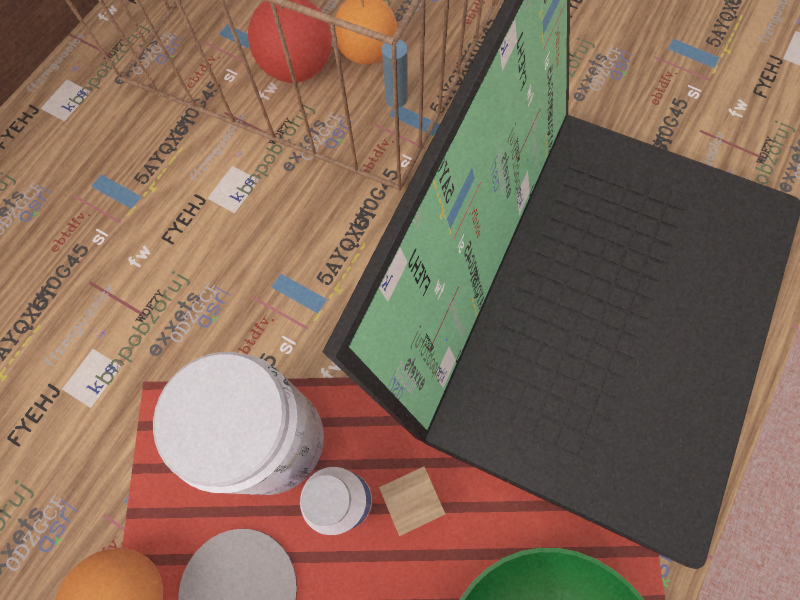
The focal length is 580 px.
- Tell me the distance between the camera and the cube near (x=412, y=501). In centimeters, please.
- 43.2 centimetres.
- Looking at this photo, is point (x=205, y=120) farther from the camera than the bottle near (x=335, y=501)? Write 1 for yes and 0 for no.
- 1
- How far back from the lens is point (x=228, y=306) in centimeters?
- 52.6 centimetres.
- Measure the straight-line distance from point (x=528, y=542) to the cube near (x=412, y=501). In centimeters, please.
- 10.3 centimetres.
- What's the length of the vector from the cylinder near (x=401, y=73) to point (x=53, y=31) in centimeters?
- 38.0 centimetres.
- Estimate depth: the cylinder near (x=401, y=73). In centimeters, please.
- 54.7 centimetres.
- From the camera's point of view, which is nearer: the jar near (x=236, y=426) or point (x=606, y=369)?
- The jar near (x=236, y=426).
